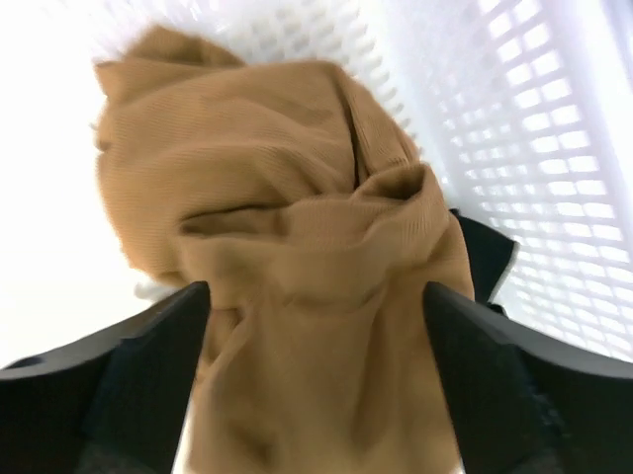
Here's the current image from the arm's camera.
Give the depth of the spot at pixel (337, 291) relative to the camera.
Looking through the camera, the spot at pixel (337, 291) is about 5.8 in away.
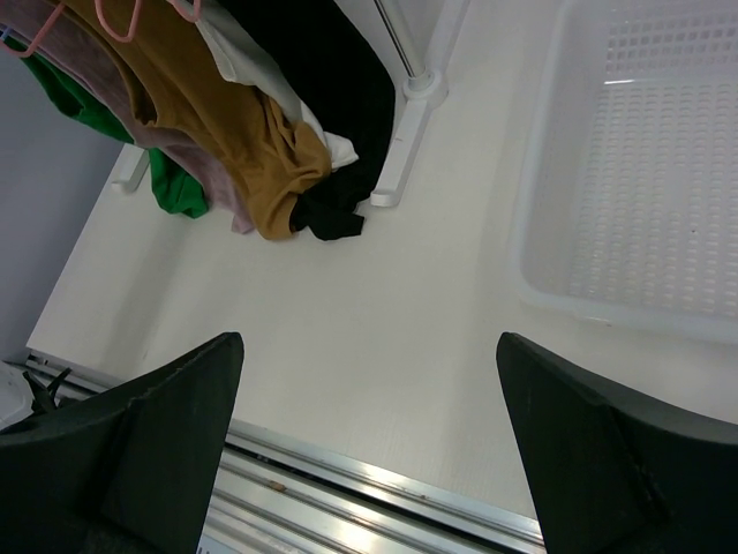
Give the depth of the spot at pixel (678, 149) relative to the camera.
Looking through the camera, the spot at pixel (678, 149) is about 18.0 in away.
